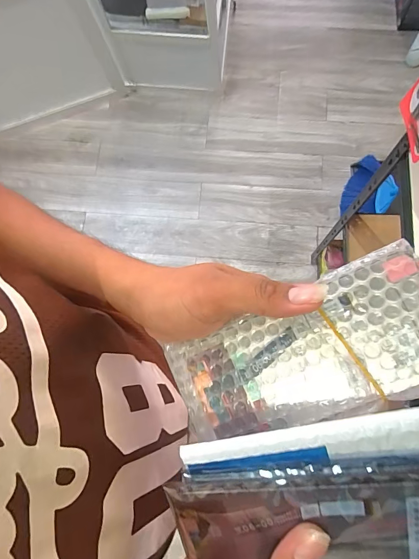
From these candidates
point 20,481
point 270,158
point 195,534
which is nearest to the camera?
point 20,481

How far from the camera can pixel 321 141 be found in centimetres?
142.2

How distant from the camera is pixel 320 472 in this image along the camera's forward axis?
0.654ft

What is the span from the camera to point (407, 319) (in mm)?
198

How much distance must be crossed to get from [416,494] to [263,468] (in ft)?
0.27

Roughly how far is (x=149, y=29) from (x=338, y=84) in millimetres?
809

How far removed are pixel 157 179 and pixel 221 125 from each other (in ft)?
1.15

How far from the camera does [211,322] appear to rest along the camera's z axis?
0.22 m

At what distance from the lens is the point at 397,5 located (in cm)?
152.9

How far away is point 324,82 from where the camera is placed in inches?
58.19

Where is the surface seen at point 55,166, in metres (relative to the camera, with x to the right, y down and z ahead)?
(-0.605, -0.453, 1.464)

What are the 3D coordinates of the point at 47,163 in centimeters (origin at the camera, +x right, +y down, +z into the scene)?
(-64.0, -46.7, 146.6)

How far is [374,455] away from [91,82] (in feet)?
5.11

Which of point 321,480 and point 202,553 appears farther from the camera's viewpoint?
point 202,553

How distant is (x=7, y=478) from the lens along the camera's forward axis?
0.17 metres

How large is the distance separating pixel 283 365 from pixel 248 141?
138.5cm

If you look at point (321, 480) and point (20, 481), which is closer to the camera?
point (20, 481)

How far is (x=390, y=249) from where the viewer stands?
201 mm

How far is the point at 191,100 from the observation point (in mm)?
1497

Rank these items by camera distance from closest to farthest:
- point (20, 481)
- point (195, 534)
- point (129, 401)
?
point (20, 481) < point (195, 534) < point (129, 401)

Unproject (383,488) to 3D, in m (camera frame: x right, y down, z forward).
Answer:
(0.095, 0.113, 0.193)

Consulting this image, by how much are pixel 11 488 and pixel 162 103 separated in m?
1.61

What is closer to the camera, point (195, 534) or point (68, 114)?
point (195, 534)
